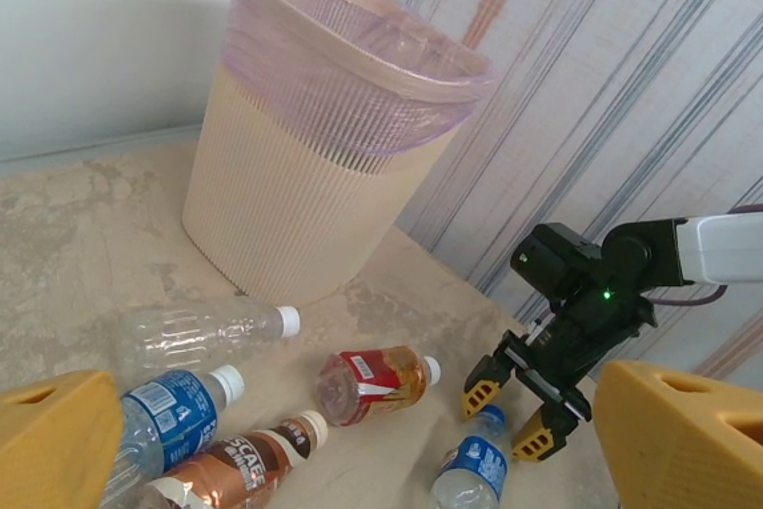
Measured against the claw, the blue-capped bottle at 466,491 lies right.
The axial distance from the jaws to the blue-capped bottle at 466,491 is twenty-one centimetres.
